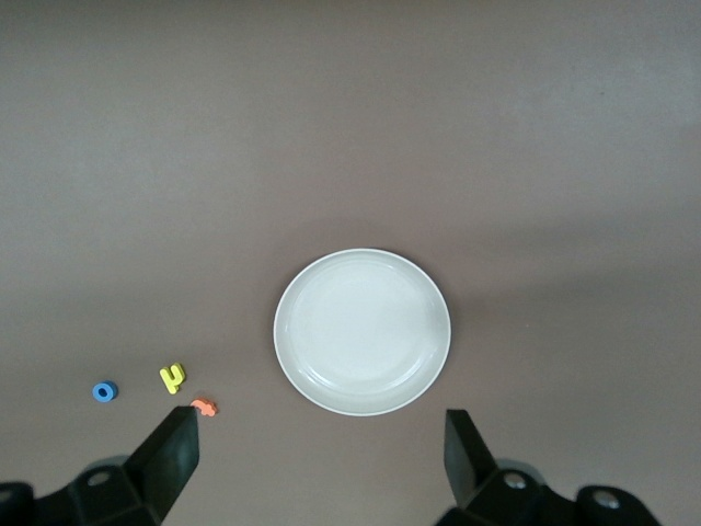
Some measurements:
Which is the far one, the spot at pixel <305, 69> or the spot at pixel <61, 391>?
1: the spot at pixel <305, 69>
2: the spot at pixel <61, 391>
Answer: 2: the spot at pixel <61, 391>
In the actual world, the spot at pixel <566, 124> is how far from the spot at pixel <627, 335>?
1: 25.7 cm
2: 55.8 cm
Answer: 1: 25.7 cm
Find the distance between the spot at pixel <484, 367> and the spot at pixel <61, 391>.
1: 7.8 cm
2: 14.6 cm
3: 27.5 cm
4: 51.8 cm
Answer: 4: 51.8 cm
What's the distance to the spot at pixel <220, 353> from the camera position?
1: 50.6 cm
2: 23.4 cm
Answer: 1: 50.6 cm
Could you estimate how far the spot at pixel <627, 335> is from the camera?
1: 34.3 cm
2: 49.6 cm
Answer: 2: 49.6 cm
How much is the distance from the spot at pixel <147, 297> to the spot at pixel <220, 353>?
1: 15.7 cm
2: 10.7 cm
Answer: 2: 10.7 cm
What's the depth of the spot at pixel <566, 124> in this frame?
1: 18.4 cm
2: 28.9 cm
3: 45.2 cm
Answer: 3: 45.2 cm
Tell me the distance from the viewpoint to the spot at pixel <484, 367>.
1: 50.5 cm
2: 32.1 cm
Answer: 1: 50.5 cm
